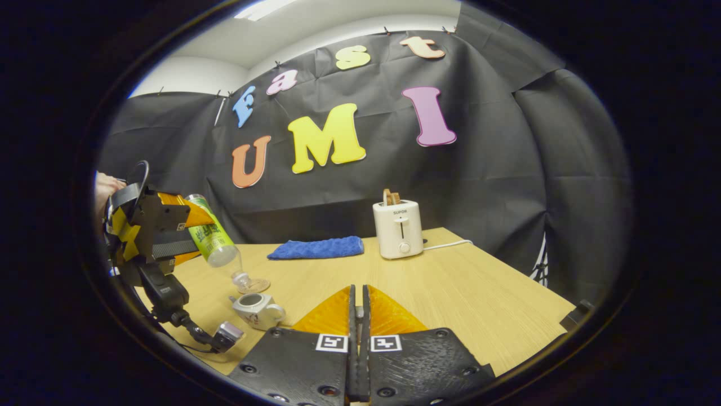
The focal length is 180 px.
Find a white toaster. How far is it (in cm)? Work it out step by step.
Location: (399, 228)
Endpoints: (376, 232), (421, 226)
Span in the image = √((421 - 376)² + (232 - 226)²) = 45 px
Physical span ≈ 12.5 cm
Distance from the camera = focal length × physical span / span in the image = 180 × 12.5 / 45 = 50.0 cm
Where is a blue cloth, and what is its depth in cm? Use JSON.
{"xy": [316, 247], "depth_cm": 63.4}
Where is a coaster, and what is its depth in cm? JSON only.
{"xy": [254, 285], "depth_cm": 35.9}
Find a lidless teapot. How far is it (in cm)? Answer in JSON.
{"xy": [256, 309], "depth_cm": 18.0}
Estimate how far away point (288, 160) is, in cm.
80.2
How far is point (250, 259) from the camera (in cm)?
58.8
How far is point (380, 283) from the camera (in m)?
0.356
